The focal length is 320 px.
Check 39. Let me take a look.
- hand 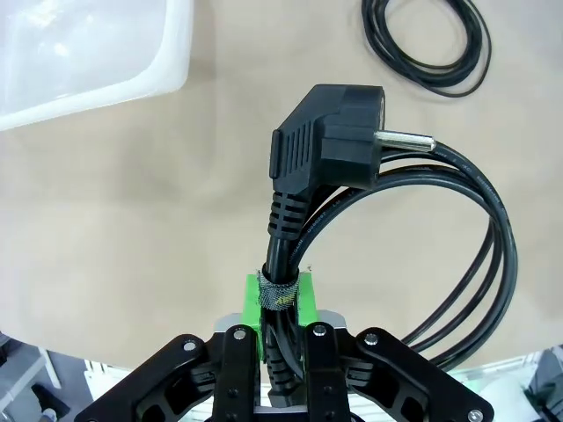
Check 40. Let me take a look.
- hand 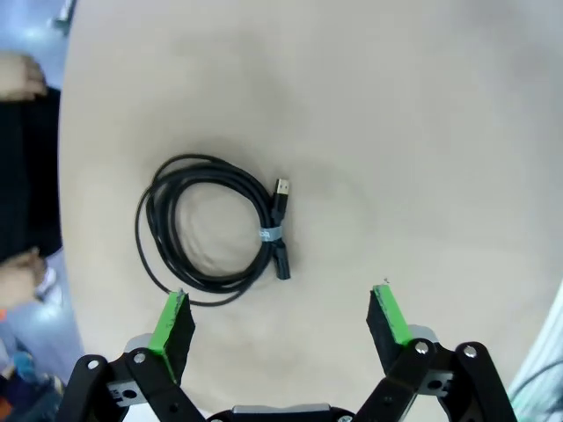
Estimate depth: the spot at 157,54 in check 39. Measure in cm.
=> 19.2 cm
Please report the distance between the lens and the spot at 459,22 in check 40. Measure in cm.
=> 20.6 cm
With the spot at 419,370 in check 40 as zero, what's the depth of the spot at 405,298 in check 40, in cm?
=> 19.3 cm
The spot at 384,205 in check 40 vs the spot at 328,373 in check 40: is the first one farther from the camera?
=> no
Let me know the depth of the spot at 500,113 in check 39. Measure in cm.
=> 30.7 cm
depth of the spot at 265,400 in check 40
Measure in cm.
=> 34.8 cm
